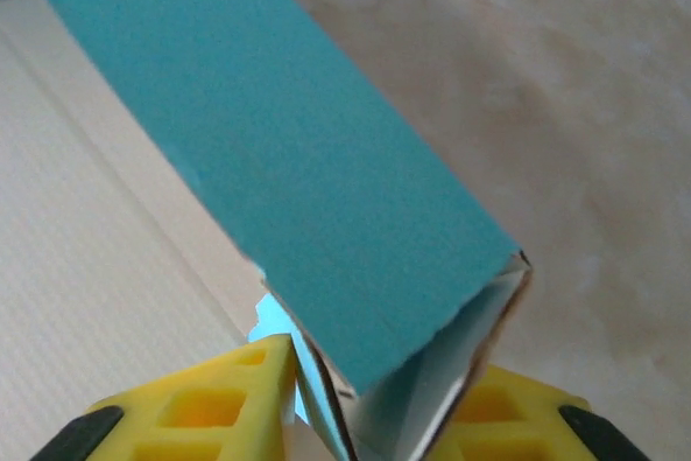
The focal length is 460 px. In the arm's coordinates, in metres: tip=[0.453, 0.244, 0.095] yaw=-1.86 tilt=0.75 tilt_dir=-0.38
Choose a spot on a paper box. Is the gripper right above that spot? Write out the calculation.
Paper box: at (396, 277)
Spot straight below the gripper: (341, 359)
Gap right in the image ≈ 0.002 m
Gap up in the image ≈ 0.011 m
Image right, in the arm's axes = (cos(yaw), sin(yaw)) = (cos(-1.86), sin(-1.86)) = (-0.285, -0.958)
Image up, in the arm's axes = (-sin(yaw), cos(yaw)) = (0.958, -0.285)
Move = gap right · image right + gap up · image up = 0.002 · (-0.285, -0.958) + 0.011 · (0.958, -0.285) = (0.010, -0.005) m
New position = tip + move = (0.453, 0.244) + (0.010, -0.005) = (0.463, 0.239) m
Length of the move = √(0.010² + (-0.005)²) = 0.011 m
Lined up (within 0.02 m)? 0.011 < 0.02, so yes
